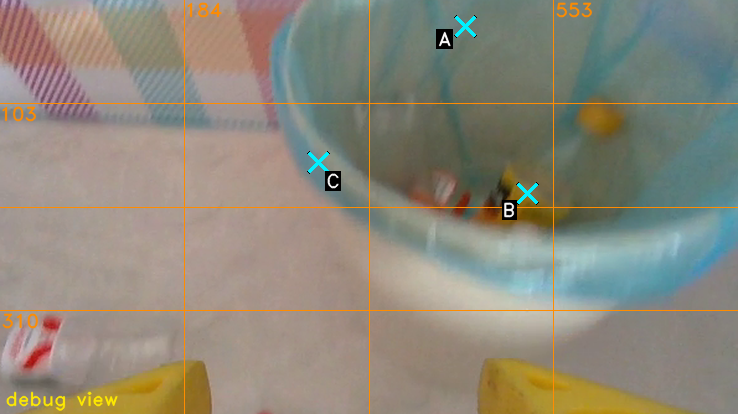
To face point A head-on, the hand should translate 10.1 centimeters right and 2.6 centimeters up.
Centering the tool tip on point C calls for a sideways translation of 1.0 centimeters left.
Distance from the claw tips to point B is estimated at 33.7 centimeters.
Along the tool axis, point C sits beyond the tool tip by 14.4 centimeters.
